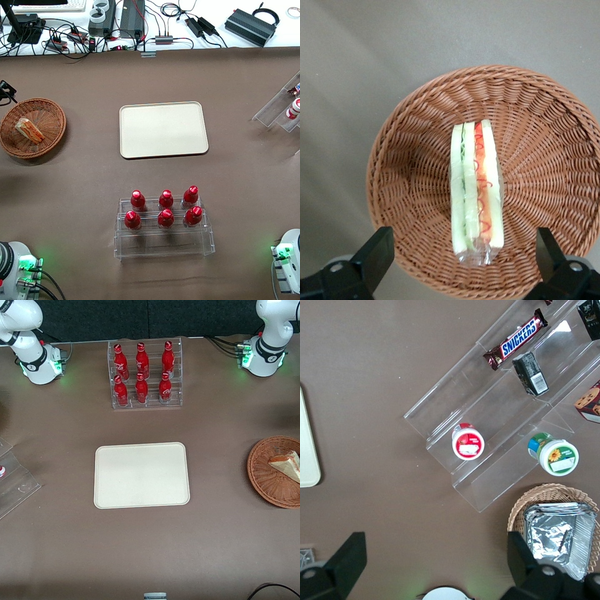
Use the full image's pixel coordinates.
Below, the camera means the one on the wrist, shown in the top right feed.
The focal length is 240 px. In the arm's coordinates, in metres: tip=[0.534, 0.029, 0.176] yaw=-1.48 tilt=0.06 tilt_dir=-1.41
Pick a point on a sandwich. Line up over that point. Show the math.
Sandwich: at (476, 194)
Going straight down, the gripper lands at: (467, 193)
Gap right in the image ≈ 0.009 m
Gap up in the image ≈ -0.002 m
Image right, in the arm's axes = (cos(yaw), sin(yaw)) = (cos(-1.48), sin(-1.48)) = (0.091, -0.996)
Image up, in the arm's axes = (-sin(yaw), cos(yaw)) = (0.996, 0.091)
Move = gap right × image right + gap up × image up = 0.009 × (0.091, -0.996) + (-0.002) × (0.996, 0.091) = (-0.001, -0.009) m
New position = tip + move = (0.534, 0.029) + (-0.001, -0.009) = (0.533, 0.020) m
Length of the move = √((-0.001)² + (-0.009)²) = 0.009 m
Lined up to begin with (within 0.02 m)? 0.009 < 0.02, so yes
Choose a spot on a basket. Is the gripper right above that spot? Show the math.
Basket: at (559, 155)
Going straight down, the gripper lands at: (467, 193)
Gap right in the image ≈ 0.124 m
Gap up in the image ≈ 0.020 m
Image right, in the arm's axes = (cos(yaw), sin(yaw)) = (cos(-1.48), sin(-1.48)) = (0.091, -0.996)
Image up, in the arm's axes = (-sin(yaw), cos(yaw)) = (0.996, 0.091)
Move = gap right × image right + gap up × image up = 0.124 × (0.091, -0.996) + 0.020 × (0.996, 0.091) = (0.031, -0.122) m
New position = tip + move = (0.534, 0.029) + (0.031, -0.122) = (0.565, -0.093) m
Length of the move = √(0.031² + (-0.122)²) = 0.126 m
Lined up (within 0.02 m)? 0.126 ≥ 0.02, so no
